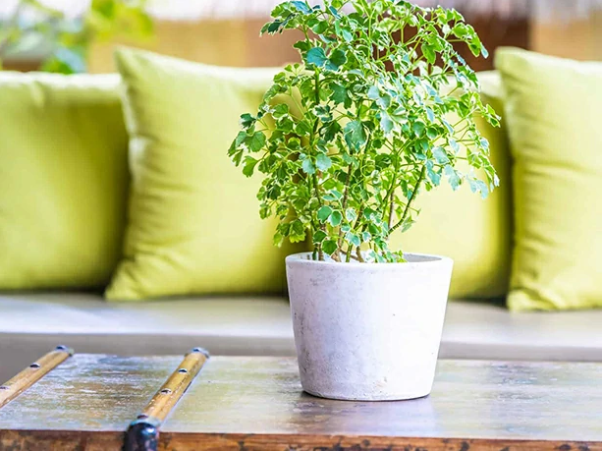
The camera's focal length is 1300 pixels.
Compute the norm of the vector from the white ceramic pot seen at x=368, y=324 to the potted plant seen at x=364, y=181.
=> 0.15 m
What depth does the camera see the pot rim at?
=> 1.29 m
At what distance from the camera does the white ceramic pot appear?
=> 1.30 m
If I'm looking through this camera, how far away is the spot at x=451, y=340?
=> 1.66 m
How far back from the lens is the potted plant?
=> 1.32 m
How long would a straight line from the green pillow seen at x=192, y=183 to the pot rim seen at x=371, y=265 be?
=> 0.71 m
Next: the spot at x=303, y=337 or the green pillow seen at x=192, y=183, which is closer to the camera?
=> the spot at x=303, y=337
